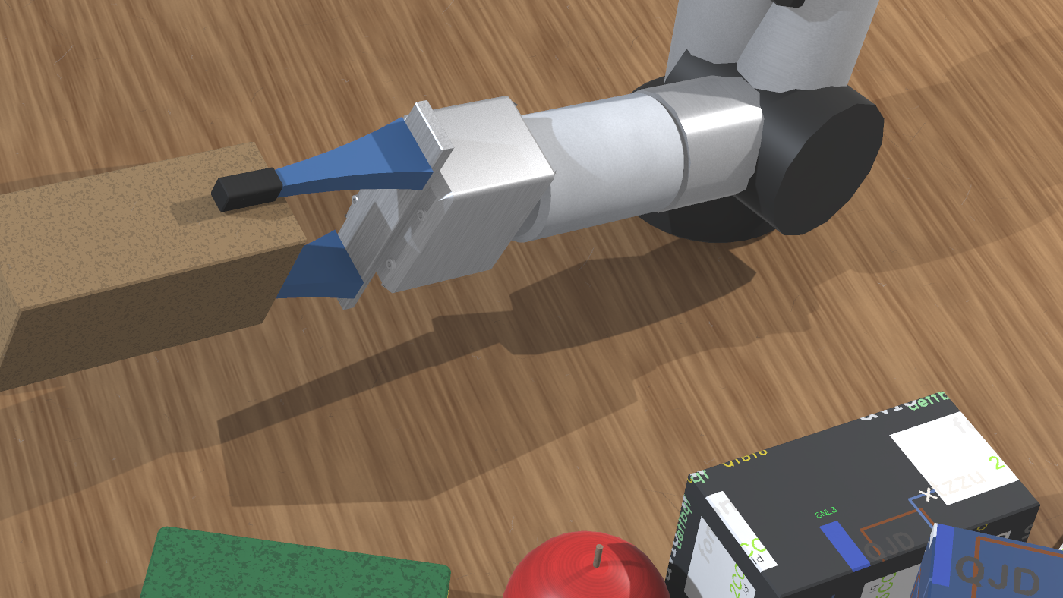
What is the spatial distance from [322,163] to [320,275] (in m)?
0.077

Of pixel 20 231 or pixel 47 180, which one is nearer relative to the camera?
pixel 20 231

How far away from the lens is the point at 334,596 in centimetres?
87.4

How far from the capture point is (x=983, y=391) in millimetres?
1034

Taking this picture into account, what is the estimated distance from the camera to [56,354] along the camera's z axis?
848 millimetres

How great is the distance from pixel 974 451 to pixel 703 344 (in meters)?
0.172

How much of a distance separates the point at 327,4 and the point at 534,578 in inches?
16.66

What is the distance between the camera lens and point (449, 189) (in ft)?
2.982

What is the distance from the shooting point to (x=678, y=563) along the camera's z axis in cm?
90.0

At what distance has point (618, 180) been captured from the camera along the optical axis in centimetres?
97.4

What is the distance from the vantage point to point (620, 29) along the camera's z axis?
1199mm

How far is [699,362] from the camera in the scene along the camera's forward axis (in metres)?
1.028

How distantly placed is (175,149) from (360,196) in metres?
0.184

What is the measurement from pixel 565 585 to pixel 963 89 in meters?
0.447

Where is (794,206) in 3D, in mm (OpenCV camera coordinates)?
(115, -41, 1034)

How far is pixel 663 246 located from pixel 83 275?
0.336 m

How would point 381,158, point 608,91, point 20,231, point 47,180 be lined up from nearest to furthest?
point 20,231, point 381,158, point 47,180, point 608,91

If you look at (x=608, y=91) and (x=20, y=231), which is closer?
(x=20, y=231)

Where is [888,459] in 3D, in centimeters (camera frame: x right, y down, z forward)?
(13.4, 6.0, 88.9)

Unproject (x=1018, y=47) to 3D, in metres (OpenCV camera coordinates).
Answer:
(0.252, -0.130, 1.224)

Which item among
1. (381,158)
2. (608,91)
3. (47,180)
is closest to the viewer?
(381,158)

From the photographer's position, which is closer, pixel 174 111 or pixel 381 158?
pixel 381 158

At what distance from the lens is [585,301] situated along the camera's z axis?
1.049 metres
